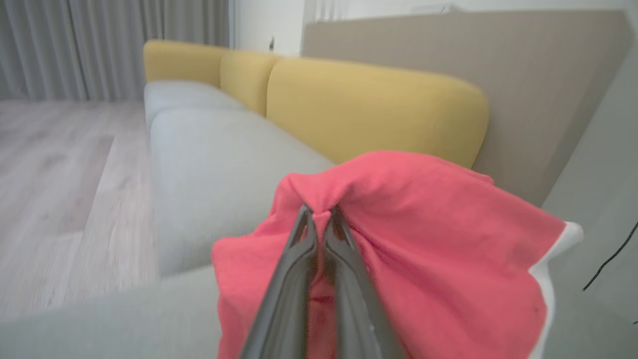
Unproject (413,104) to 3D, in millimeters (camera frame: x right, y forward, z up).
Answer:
(254, 656, 234)

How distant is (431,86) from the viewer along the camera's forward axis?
2.113 feet

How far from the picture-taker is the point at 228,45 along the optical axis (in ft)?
10.02

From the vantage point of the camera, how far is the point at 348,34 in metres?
1.25

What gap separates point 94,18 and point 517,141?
3633 millimetres

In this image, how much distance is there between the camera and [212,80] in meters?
2.32

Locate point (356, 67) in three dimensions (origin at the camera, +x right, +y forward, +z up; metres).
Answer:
(0.137, 0.910, 0.465)

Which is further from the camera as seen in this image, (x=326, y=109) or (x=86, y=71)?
(x=86, y=71)

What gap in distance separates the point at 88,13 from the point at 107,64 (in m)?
0.48

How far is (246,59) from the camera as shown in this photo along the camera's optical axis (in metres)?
1.68

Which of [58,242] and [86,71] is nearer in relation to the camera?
[58,242]

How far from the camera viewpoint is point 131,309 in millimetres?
287

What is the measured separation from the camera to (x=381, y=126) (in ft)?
2.43

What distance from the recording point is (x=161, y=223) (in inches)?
20.76

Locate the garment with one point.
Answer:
(423,239)

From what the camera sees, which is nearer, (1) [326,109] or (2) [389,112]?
(2) [389,112]

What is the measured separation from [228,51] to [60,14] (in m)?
1.71

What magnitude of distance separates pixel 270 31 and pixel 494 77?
73.91 inches
